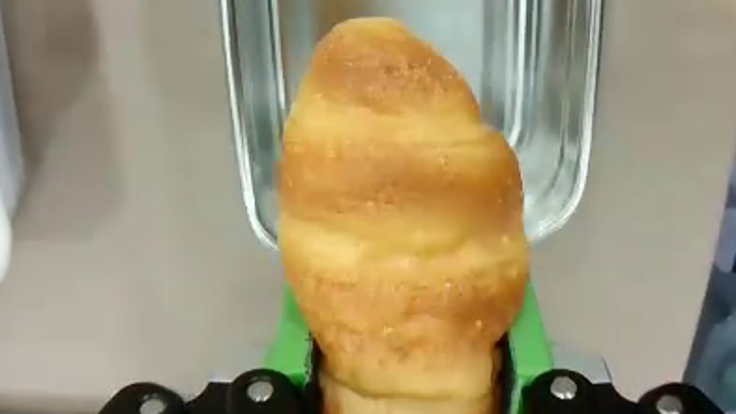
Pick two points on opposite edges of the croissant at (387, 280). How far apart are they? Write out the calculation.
True size ≈ 4.1 cm
Edges: (289, 280), (525, 280)
Size in the image = 525 - 289 = 236 px
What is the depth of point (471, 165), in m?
0.111
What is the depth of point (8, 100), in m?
0.218
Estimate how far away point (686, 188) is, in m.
0.325
